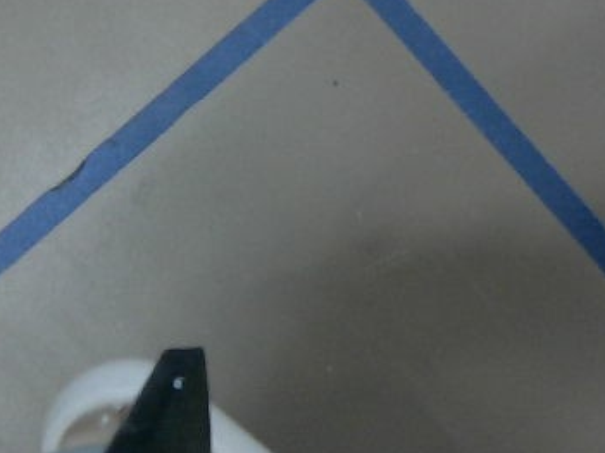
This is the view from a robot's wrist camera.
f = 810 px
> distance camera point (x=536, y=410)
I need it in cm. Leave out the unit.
26.2
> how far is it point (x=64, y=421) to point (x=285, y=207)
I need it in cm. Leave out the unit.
10.0
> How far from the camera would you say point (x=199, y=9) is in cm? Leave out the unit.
25.0
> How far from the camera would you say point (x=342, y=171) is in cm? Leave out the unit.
25.5
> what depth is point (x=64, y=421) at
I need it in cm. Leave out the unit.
27.6
